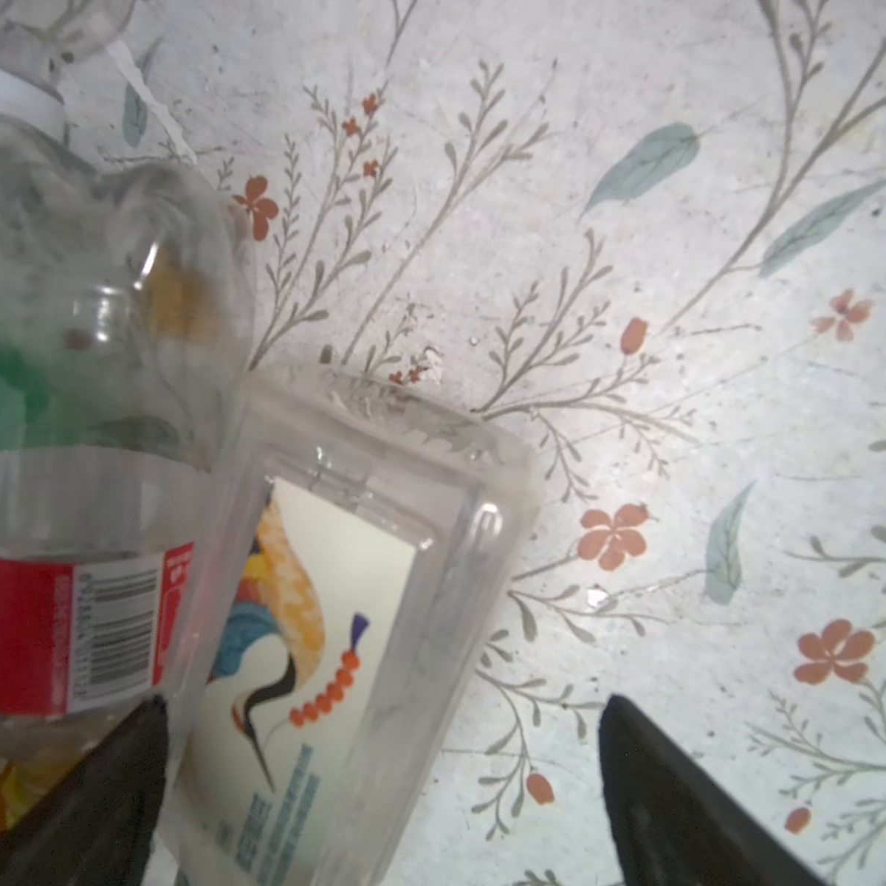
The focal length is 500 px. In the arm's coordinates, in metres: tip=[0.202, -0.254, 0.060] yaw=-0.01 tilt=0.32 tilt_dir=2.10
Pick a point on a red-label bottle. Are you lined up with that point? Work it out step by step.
Red-label bottle: at (58, 461)
Spot straight below the gripper: (377, 731)
Error right in the picture ~ -0.055 m
Error up in the picture ~ 0.048 m
Picture right, in the arm's axes = (cos(yaw), sin(yaw)) = (cos(-0.01), sin(-0.01)) = (1.000, -0.010)
Picture up, in the arm's axes = (-sin(yaw), cos(yaw)) = (0.010, 1.000)
Move = error right * picture right + error up * picture up = -0.055 * (1.000, -0.010) + 0.048 * (0.010, 1.000) = (-0.055, 0.049) m
New position = tip + move = (0.202, -0.254) + (-0.055, 0.049) = (0.147, -0.205) m
Length of the move = sqrt((-0.055)**2 + 0.049**2) = 0.074 m
Lined up (within 0.02 m)? 0.074 >= 0.02, so no
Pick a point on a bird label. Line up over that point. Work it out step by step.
Bird label: at (340, 583)
Spot straight below the gripper: (377, 731)
Error right in the picture ~ -0.003 m
Error up in the picture ~ 0.034 m
Picture right, in the arm's axes = (cos(yaw), sin(yaw)) = (cos(-0.01), sin(-0.01)) = (1.000, -0.010)
Picture up, in the arm's axes = (-sin(yaw), cos(yaw)) = (0.010, 1.000)
Move = error right * picture right + error up * picture up = -0.003 * (1.000, -0.010) + 0.034 * (0.010, 1.000) = (-0.003, 0.034) m
New position = tip + move = (0.202, -0.254) + (-0.003, 0.034) = (0.199, -0.220) m
Length of the move = sqrt((-0.003)**2 + 0.034**2) = 0.034 m
Lined up to begin with (within 0.02 m)? 0.034 >= 0.02, so no
